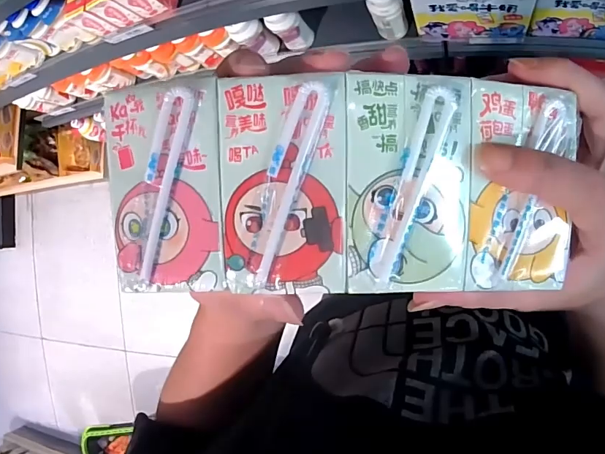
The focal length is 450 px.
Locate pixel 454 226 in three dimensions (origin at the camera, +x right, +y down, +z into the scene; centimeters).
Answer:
(6.0, -0.1, 17.2)

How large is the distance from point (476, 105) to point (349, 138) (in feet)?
0.173

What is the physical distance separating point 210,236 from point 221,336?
0.498ft

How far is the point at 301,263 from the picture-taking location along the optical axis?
0.177 metres

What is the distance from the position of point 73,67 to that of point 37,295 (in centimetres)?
129.9

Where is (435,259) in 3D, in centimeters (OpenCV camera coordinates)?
(5.3, 1.3, 17.4)

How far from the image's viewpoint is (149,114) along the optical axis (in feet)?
0.564

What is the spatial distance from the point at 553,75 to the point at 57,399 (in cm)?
219.3

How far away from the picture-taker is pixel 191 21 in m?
0.740

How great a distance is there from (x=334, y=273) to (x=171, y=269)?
0.067 meters

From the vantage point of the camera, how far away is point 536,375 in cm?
25.6

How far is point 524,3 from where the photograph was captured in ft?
2.098

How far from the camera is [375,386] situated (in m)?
0.243

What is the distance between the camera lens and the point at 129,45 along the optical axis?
805mm

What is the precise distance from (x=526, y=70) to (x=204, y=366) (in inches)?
11.21

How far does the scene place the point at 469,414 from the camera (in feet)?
0.740

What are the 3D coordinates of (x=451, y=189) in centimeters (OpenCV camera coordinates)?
(5.9, -1.5, 17.0)

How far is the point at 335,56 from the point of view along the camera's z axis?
17.2 centimetres
